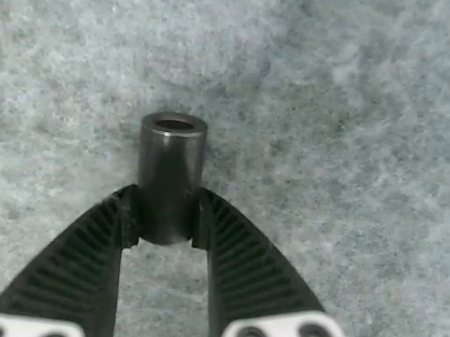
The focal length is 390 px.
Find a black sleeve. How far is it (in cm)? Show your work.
Location: (170, 171)
Edges: (166, 245), (174, 112)
Size in the image = √((174 − 166)² + (245 − 112)²) = 133 px
Physical size ≈ 3.9 cm
Distance = focal length × physical size ÷ size in the image = 390 × 3.9 ÷ 133 = 11.4 cm
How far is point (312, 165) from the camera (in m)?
0.127
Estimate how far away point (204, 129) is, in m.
0.109
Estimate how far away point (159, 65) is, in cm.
11.9
